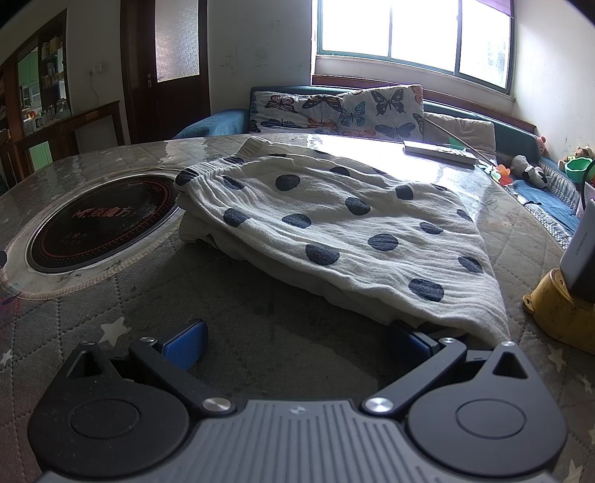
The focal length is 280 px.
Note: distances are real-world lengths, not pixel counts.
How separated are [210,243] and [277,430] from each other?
0.576 ft

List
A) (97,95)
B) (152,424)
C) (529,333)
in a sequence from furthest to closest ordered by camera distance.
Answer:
1. (97,95)
2. (529,333)
3. (152,424)

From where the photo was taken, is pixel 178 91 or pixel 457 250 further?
pixel 178 91

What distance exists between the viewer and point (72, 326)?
0.481ft

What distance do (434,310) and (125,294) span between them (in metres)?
0.202

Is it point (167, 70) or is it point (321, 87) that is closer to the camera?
point (321, 87)

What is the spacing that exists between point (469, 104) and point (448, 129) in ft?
2.321

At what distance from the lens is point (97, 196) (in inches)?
12.96

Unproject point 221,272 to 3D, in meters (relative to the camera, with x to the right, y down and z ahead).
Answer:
(-0.058, 0.010, 0.199)

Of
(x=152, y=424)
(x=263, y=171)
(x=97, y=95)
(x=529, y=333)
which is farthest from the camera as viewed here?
(x=97, y=95)

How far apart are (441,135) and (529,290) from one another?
1736 millimetres

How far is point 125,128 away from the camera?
2.039 metres

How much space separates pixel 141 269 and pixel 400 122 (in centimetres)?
179.3

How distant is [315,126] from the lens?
162.9 centimetres

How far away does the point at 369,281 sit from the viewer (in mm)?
145

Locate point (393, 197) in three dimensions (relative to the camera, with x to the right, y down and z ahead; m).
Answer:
(0.079, -0.053, 0.223)

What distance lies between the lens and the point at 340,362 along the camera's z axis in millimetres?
141

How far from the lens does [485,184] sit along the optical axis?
384 millimetres

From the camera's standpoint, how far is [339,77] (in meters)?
1.845

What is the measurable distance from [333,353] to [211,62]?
7.532ft

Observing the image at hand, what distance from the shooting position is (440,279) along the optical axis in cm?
14.7

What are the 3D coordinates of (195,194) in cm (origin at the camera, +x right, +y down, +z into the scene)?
(-7.6, -4.7, 18.7)

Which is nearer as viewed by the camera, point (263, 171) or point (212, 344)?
point (212, 344)
